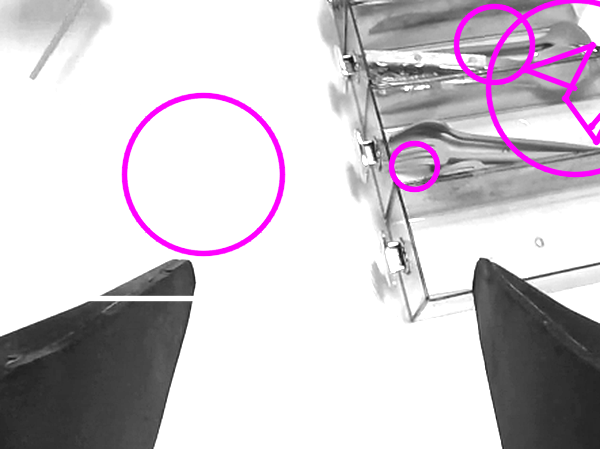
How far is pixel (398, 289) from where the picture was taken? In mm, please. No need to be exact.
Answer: 377 millimetres, roughly.
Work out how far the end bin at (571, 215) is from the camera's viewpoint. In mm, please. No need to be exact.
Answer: The depth is 391 millimetres.
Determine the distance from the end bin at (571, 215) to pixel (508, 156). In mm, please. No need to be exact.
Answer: Roughly 67 millimetres in a straight line.
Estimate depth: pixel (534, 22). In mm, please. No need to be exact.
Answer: It's about 460 millimetres away.
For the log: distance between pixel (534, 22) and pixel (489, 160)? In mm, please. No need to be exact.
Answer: Straight line: 157 millimetres.
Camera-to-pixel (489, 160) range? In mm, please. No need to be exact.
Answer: It's about 407 millimetres away.
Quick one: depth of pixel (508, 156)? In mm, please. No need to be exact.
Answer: 406 millimetres, roughly.
